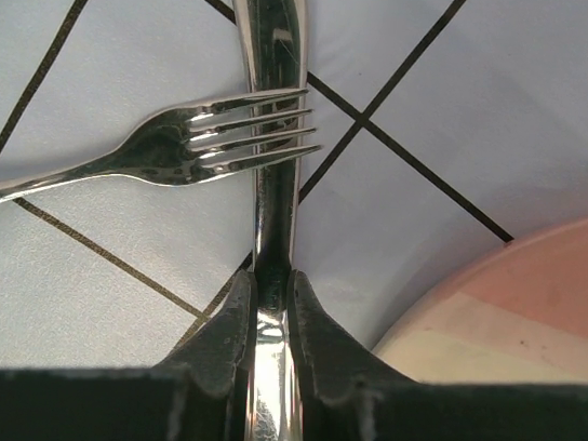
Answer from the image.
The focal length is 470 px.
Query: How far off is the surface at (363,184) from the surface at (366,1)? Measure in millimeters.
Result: Straight line: 51 mm.
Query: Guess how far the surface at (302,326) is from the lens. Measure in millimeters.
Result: That's 95 mm.
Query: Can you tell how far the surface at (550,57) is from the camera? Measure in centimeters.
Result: It's roughly 13.5 cm from the lens.
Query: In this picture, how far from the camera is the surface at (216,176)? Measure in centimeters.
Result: Maybe 14.1 cm.
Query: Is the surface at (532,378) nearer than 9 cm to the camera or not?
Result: no
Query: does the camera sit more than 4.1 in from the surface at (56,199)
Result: yes
